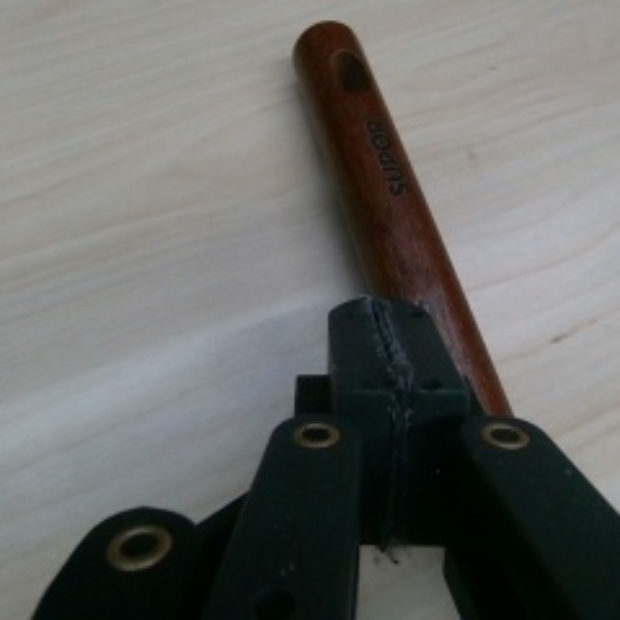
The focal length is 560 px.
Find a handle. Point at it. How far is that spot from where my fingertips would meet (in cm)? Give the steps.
Where the fingertips would meet: at (373, 347), depth ≈ 11.4 cm
Handle: at (386, 182), depth ≈ 10.9 cm
Ahead = object depth − fingertip depth = 10.9 − 11.4 = -0.5 cm
Right of the fingertips ≈ 0.2 cm
Down from the fingertips ≈ -3.2 cm
Total distance = √(ahead² + right² + down²) = √((-0.5)² + 0.2² + (-3.2)²) = 3.2 cm
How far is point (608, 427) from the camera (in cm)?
11.9
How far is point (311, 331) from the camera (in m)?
0.12
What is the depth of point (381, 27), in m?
0.16
